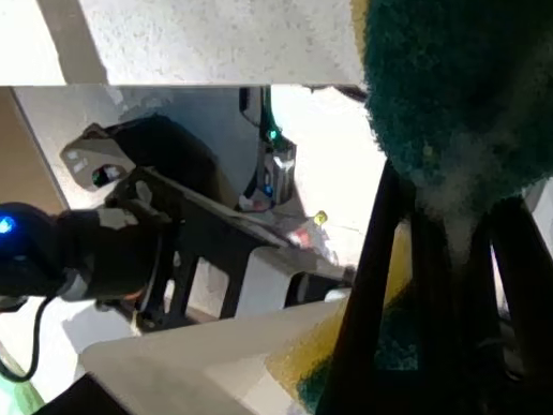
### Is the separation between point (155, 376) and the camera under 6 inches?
no

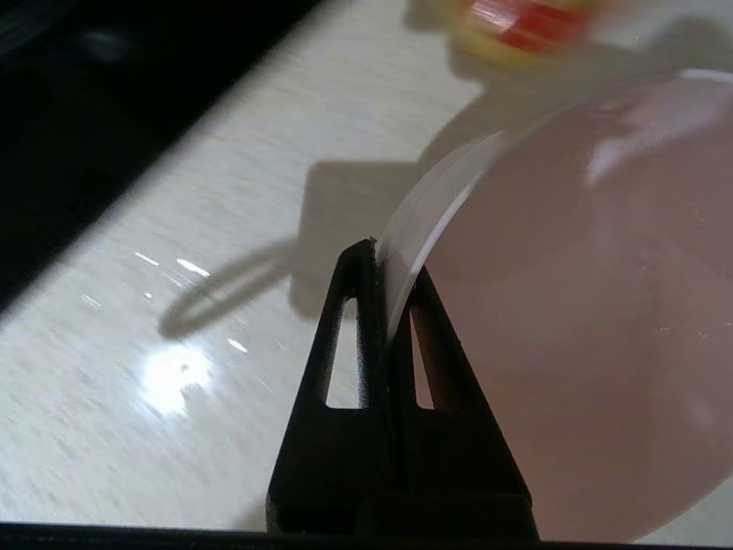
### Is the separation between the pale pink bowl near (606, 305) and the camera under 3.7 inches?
no

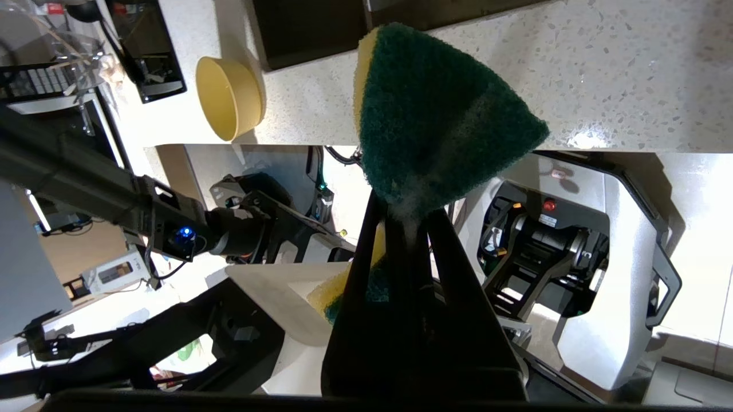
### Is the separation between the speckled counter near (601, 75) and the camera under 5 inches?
no

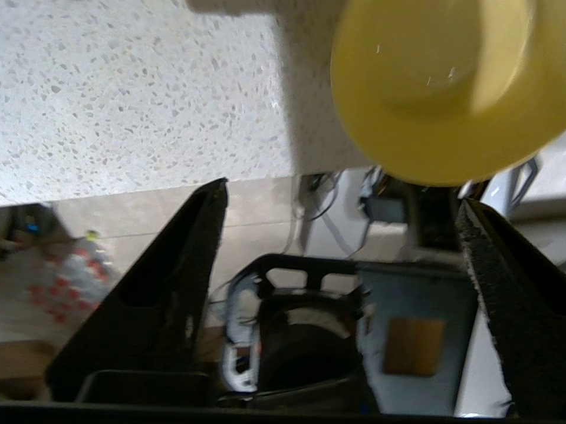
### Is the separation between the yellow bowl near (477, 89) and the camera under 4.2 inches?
no

